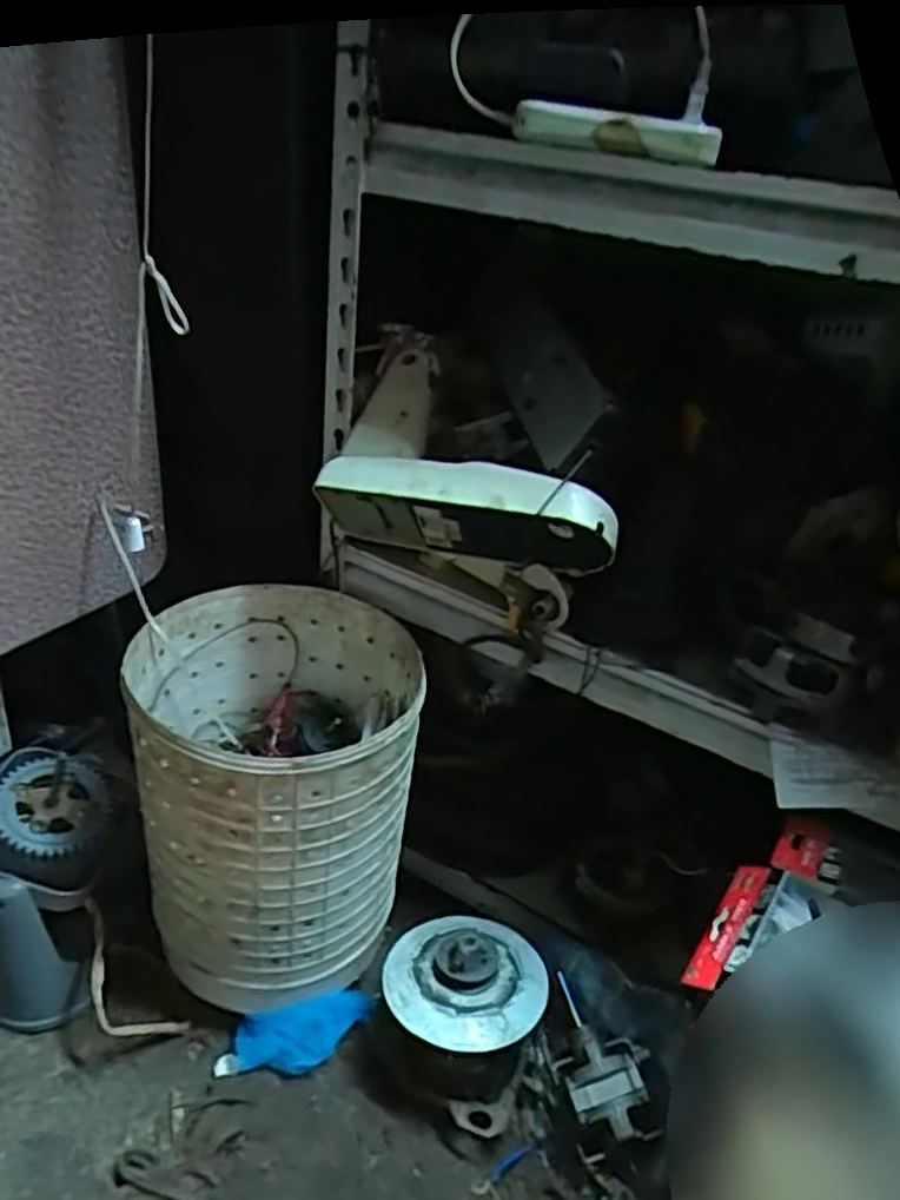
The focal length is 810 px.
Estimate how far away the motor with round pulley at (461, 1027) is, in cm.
77.9
